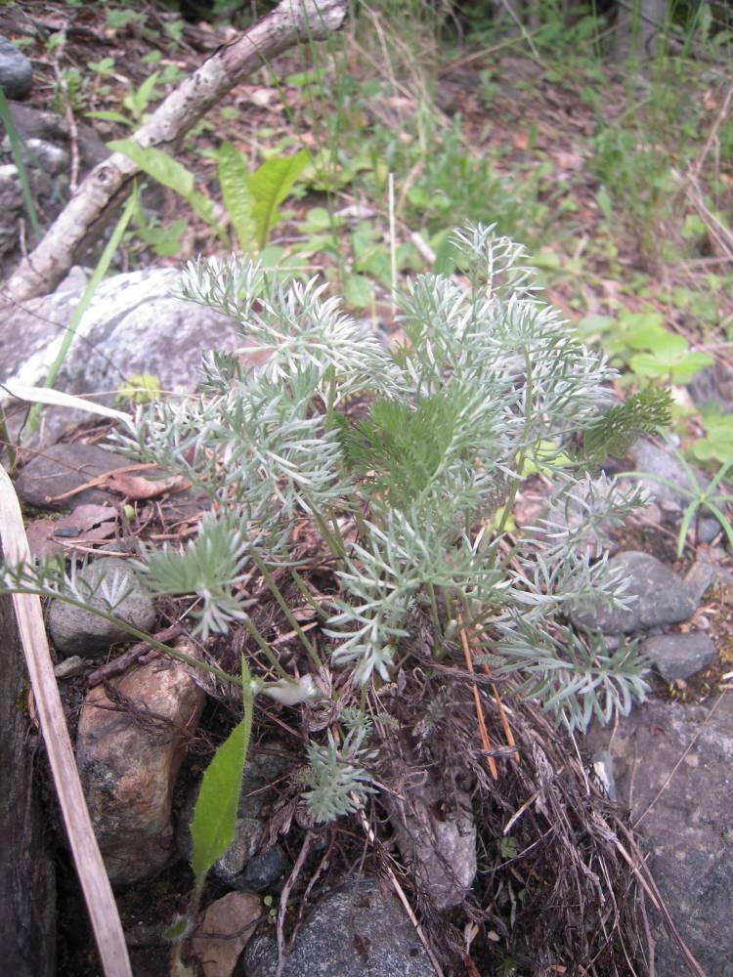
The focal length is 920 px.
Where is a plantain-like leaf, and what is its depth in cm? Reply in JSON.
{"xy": [222, 791], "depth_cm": 36.0}
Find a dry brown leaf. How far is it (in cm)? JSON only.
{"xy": [70, 530], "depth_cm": 48.1}
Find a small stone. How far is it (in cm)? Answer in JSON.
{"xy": [137, 763], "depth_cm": 40.0}
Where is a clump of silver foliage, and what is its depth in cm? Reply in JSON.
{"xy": [425, 488], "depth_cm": 36.2}
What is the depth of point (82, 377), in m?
0.602
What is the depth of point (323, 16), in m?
0.651
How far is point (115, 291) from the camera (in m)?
0.638
